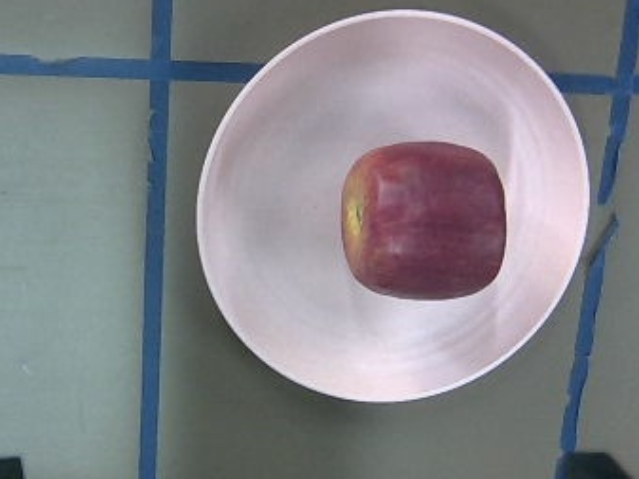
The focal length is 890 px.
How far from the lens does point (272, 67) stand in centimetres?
41.7

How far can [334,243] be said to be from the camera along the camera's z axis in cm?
46.5

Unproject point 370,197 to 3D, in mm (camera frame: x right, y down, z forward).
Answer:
(22, -19, 402)

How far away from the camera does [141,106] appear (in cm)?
43.9

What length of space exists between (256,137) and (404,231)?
0.096 meters

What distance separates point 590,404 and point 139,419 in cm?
25.3

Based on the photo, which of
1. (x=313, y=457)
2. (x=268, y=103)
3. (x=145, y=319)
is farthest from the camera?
(x=313, y=457)

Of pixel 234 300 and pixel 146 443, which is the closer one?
pixel 234 300

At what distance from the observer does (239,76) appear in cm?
44.4

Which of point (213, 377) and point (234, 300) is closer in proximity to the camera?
point (234, 300)

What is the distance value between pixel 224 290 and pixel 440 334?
0.395ft

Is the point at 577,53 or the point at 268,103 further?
the point at 577,53

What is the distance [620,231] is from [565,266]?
0.165ft

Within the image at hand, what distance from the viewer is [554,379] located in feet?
1.670

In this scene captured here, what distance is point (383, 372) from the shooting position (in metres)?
0.474

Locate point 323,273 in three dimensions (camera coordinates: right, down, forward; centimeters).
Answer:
(0.2, 1.8, 46.7)

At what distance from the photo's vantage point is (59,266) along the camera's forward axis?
45.0 centimetres

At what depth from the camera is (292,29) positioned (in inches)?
17.46

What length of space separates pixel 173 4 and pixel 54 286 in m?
0.156

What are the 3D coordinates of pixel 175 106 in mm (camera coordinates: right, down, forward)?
(-72, -67, 442)

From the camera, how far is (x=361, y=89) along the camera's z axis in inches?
17.68

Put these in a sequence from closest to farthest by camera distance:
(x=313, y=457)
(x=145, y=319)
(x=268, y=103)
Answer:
(x=268, y=103) → (x=145, y=319) → (x=313, y=457)

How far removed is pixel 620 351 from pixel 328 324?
0.167 m
